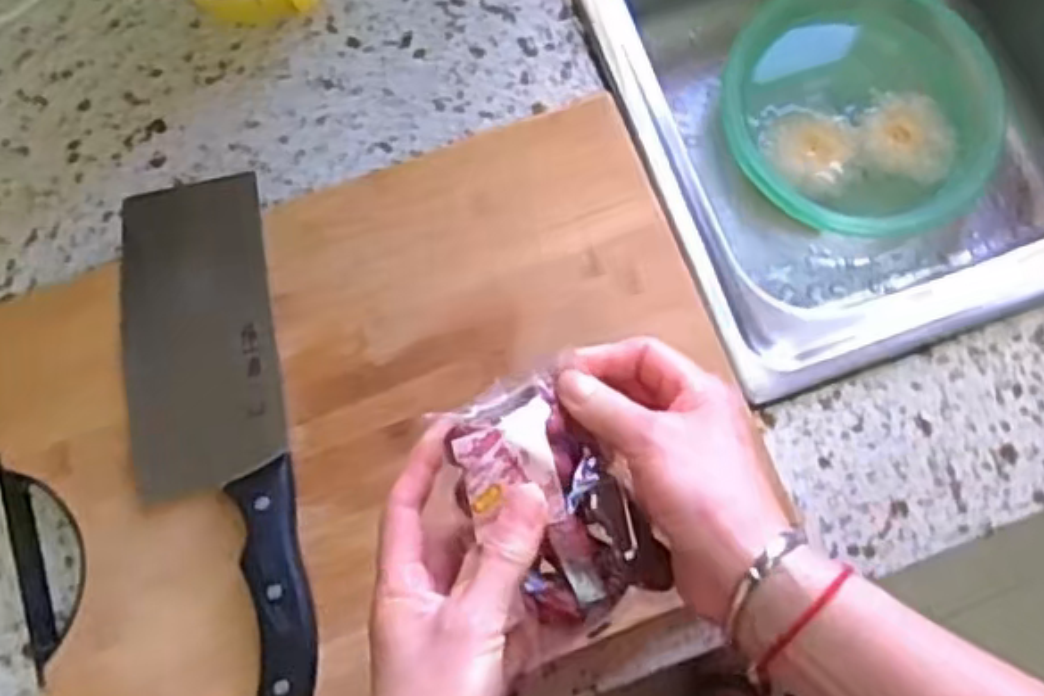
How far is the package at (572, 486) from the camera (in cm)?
43.9
